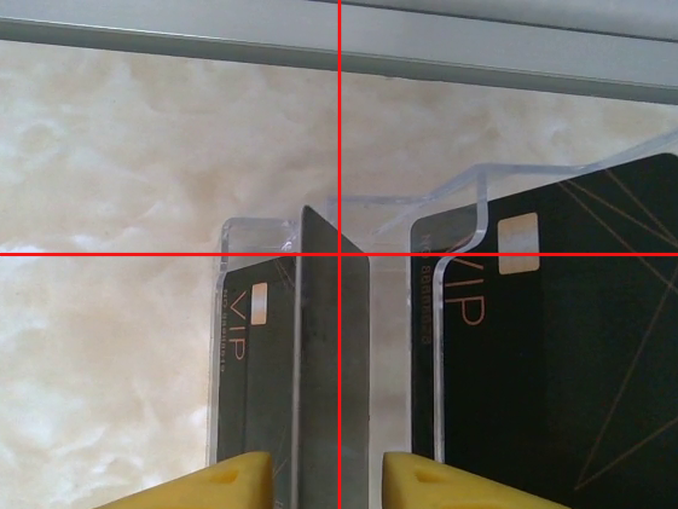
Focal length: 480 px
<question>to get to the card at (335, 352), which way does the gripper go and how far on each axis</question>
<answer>0.2 cm to the right, 1.9 cm up, 1.5 cm forward.</answer>
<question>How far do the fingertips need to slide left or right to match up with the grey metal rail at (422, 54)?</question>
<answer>3.8 cm to the right.</answer>
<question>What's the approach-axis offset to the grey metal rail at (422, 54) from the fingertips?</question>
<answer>Approx. 14.1 cm.</answer>
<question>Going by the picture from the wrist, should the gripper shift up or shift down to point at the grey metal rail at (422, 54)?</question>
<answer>Up.</answer>
